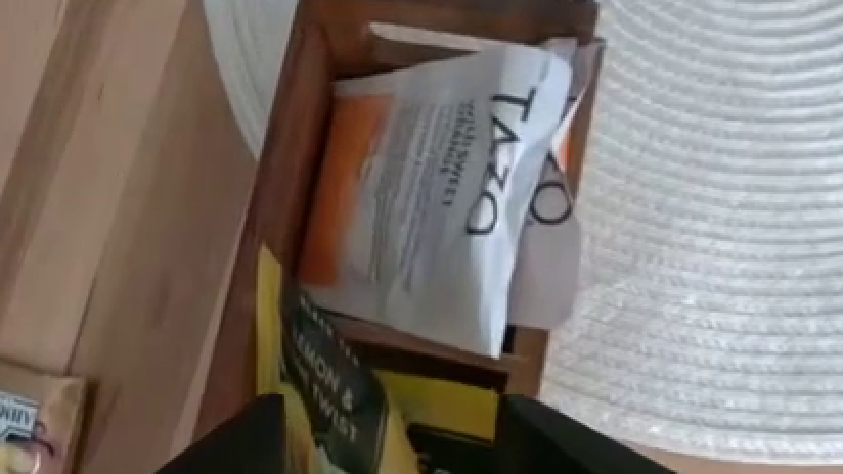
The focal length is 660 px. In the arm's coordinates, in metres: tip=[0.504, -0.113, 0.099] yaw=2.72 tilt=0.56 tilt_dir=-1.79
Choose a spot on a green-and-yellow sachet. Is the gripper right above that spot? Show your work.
Green-and-yellow sachet: at (338, 456)
Where the gripper would land: (407, 422)
Error right in the image ≈ -0.016 m
Error up in the image ≈ -0.007 m
Image right, in the arm's axes = (cos(yaw), sin(yaw)) = (cos(2.72), sin(2.72)) = (-0.912, 0.409)
Image up, in the arm's axes = (-sin(yaw), cos(yaw)) = (-0.409, -0.912)
Move = error right × image right + error up × image up = -0.016 × (-0.912, 0.409) + (-0.007) × (-0.409, -0.912) = (0.017, 0.000) m
Goal = tip + move = (0.504, -0.113) + (0.017, 0.000) = (0.521, -0.113) m
Distance to move = √(0.017² + 0.000²) = 0.017 m
Lined up (within 0.02 m)? 0.017 < 0.02, so yes
